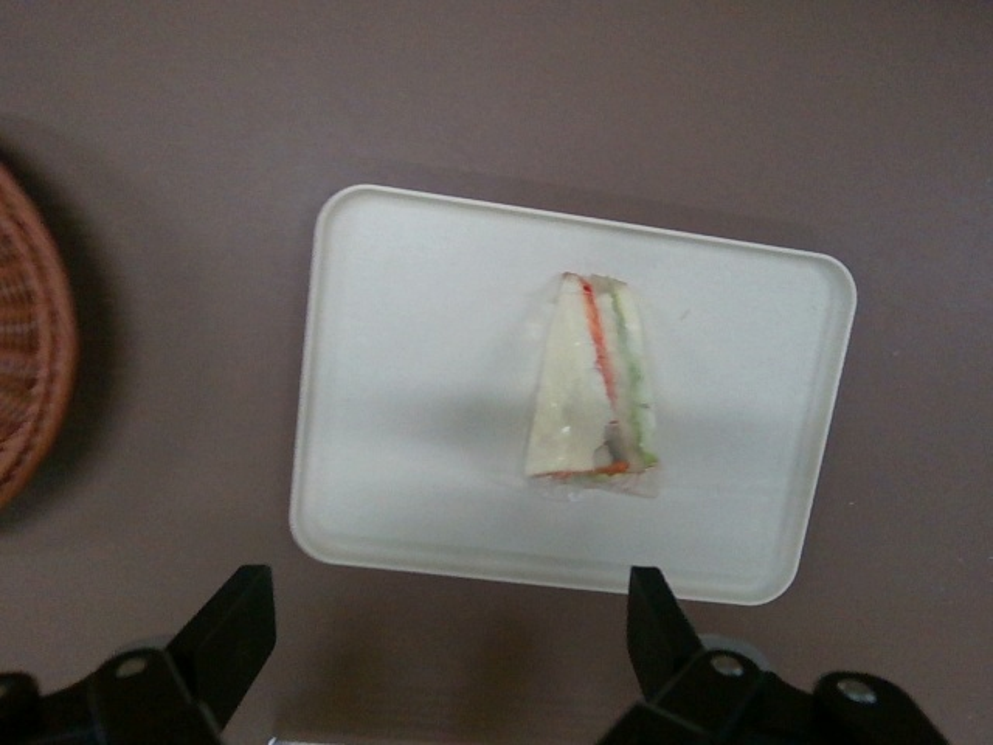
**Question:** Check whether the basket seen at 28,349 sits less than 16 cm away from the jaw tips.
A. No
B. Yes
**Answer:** A. No

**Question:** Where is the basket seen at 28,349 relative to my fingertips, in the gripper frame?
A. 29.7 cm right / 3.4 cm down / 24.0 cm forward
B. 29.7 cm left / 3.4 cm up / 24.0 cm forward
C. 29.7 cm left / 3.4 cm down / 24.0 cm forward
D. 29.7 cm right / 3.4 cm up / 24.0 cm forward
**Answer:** B. 29.7 cm left / 3.4 cm up / 24.0 cm forward

